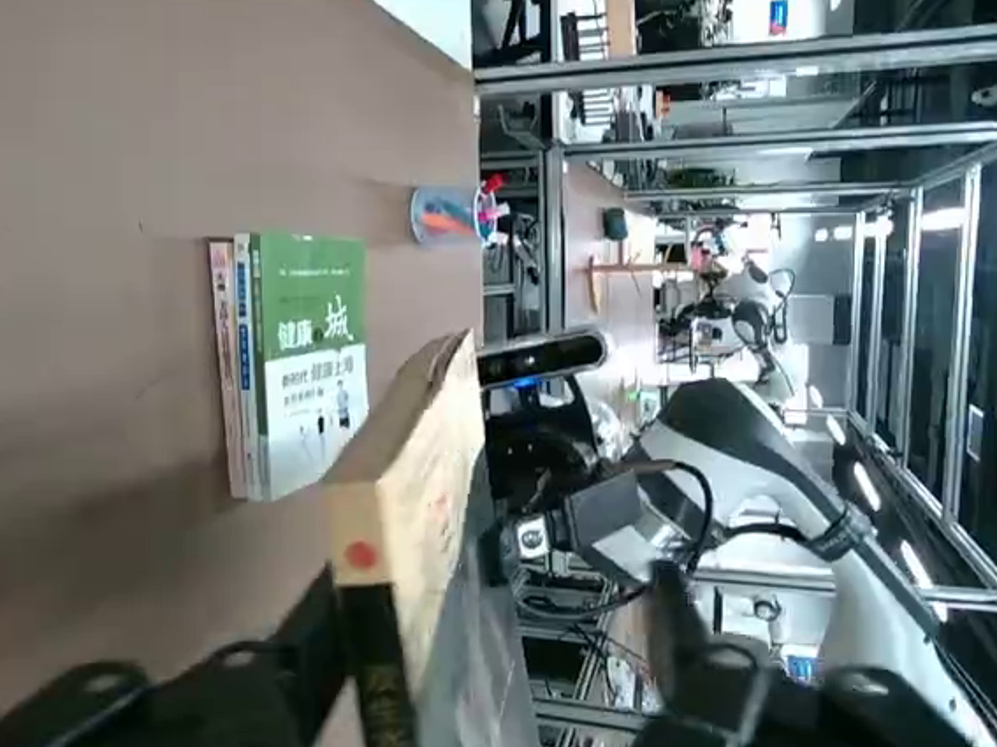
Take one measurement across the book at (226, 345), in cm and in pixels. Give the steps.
Real size ≈ 22.8 cm
Edge pixels: (221, 241), (234, 495)
Apparent size = √((234 − 221)² + (495 − 241)²) = 254 px
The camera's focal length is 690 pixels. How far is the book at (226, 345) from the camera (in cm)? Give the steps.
Distance from the camera = focal length × real size ÷ apparent size = 690 × 22.8 ÷ 254 = 61.9 cm
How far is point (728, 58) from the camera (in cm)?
106.4
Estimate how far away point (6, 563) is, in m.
0.42
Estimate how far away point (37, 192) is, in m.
0.44
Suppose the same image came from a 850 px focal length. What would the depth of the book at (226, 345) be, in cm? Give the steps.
Distance from the camera = focal length × real size ÷ apparent size = 850 × 22.8 ÷ 254 = 76.3 cm
